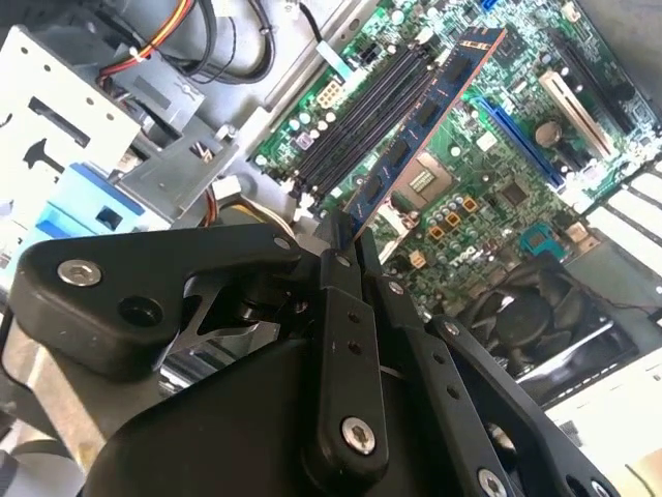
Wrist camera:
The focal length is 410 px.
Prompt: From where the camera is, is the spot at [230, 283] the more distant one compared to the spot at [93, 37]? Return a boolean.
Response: False

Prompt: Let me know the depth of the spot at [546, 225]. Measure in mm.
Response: It's 358 mm away.

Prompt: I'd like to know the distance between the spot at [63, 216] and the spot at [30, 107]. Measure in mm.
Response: I'd say 53 mm.

